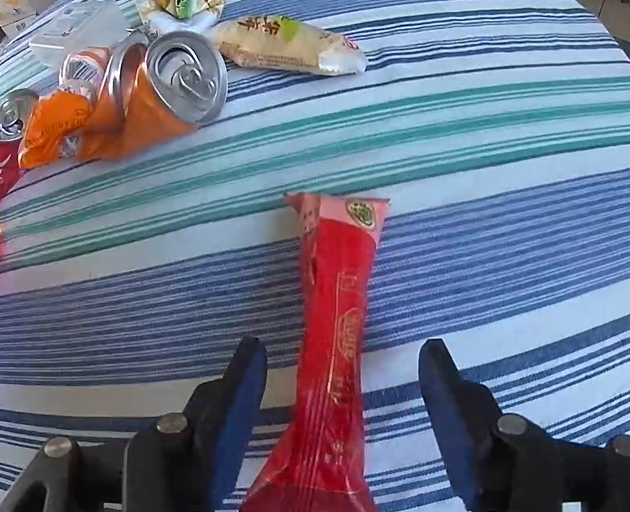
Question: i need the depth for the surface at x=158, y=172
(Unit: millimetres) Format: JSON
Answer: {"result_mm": 198}

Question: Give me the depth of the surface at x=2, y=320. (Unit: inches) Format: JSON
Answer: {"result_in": 7.0}

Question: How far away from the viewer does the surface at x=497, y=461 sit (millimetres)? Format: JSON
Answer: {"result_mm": 67}

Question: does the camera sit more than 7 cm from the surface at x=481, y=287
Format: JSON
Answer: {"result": true}

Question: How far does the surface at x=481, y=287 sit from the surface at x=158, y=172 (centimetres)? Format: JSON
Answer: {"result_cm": 16.6}

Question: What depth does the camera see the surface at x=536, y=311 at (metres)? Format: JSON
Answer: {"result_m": 0.141}

